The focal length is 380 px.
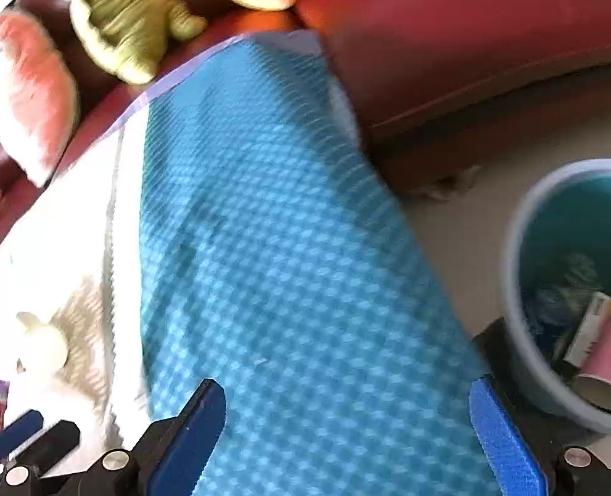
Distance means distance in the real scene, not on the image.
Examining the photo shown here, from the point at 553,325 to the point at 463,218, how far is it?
42.9 centimetres

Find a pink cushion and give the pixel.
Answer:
[26,90]

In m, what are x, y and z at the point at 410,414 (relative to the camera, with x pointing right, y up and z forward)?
(0.055, -0.088, 0.181)

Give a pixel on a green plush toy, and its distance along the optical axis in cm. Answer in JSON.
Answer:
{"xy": [119, 10], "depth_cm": 61.9}

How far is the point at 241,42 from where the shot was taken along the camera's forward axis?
0.478 metres

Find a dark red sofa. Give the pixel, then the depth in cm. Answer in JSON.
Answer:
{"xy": [538, 10], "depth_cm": 41.2}

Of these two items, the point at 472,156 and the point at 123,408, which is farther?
the point at 472,156

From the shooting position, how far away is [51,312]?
14.85 inches

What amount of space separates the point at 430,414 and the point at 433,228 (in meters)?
0.643

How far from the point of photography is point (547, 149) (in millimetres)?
733

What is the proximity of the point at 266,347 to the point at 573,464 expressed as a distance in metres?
0.196

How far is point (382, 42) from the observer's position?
0.487 metres

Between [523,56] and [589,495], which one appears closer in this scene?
[589,495]

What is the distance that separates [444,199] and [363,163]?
21.45 inches

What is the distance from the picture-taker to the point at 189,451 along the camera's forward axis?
0.080 m

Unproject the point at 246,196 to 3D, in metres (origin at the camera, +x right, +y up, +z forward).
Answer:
(-0.049, 0.042, 0.309)

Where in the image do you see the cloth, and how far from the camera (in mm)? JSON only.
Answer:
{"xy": [291, 287], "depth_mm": 249}

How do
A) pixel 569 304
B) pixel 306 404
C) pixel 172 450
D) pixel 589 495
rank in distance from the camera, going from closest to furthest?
1. pixel 589 495
2. pixel 172 450
3. pixel 306 404
4. pixel 569 304

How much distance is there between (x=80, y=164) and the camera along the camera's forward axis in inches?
20.88

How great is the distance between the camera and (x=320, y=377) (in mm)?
211

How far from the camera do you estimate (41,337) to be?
301 millimetres
